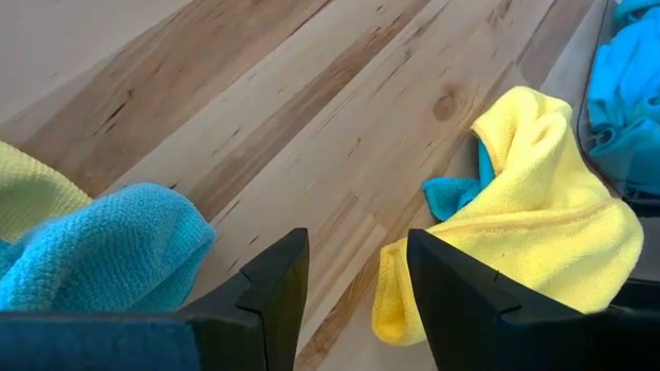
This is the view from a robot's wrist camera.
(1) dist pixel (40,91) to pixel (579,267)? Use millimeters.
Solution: About 330 millimeters.
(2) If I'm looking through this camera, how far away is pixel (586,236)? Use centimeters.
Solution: About 24.0 centimeters.
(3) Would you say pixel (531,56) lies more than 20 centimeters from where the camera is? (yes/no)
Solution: Yes.
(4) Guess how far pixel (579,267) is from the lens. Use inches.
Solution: About 9.4 inches.
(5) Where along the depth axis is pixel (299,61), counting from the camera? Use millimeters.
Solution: About 205 millimeters.
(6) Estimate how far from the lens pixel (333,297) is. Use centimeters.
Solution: About 20.6 centimeters.
